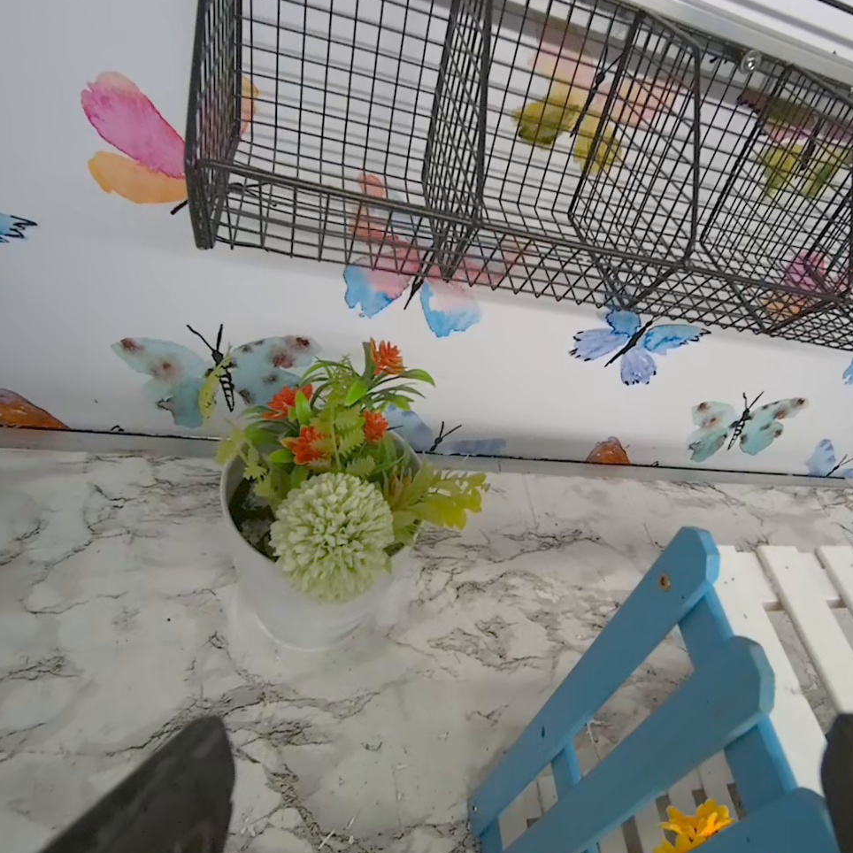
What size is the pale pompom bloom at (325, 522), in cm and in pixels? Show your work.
Real span ≈ 6.3 cm
Edges: (301, 485), (369, 588)
Span in pixels = sqrt((369 - 301)^2 + (588 - 485)^2) = 123 px
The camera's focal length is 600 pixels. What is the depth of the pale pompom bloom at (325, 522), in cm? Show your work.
Depth = focal length * real span / span in pixels = 600 * 6.3 / 123 = 30.7 cm
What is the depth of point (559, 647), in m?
0.492
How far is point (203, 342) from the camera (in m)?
0.483
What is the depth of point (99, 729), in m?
0.357
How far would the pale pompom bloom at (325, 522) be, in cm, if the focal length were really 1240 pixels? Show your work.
Depth = focal length * real span / span in pixels = 1240 * 6.3 / 123 = 63.5 cm
